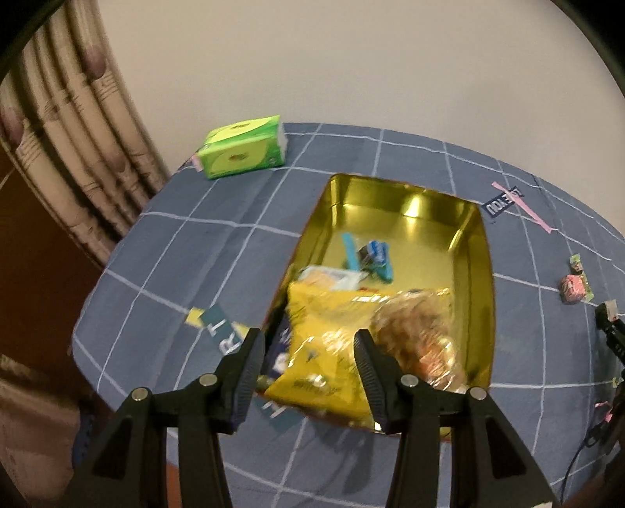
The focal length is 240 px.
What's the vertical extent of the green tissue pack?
6.3 cm.

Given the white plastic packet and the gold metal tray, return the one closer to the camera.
The white plastic packet.

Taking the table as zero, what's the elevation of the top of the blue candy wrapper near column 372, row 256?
2.6 cm.

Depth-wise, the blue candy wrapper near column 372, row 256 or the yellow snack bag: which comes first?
The yellow snack bag.

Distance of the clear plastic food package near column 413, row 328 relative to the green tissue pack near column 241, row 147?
33.0 cm.

